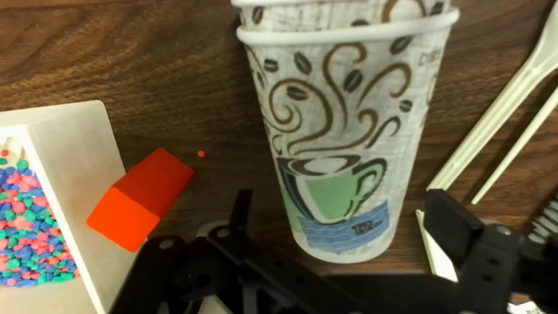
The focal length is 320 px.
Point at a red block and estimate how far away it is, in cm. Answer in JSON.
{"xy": [141, 198], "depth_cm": 16.1}
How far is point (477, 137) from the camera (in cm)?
18.6
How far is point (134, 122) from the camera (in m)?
0.202
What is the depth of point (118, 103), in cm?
19.8
